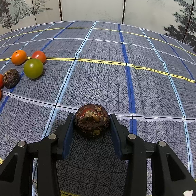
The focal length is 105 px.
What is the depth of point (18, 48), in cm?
26.6
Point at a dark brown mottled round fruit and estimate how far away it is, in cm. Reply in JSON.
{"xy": [91, 122], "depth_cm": 10.0}
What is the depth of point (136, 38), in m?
0.29
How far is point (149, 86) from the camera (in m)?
0.16
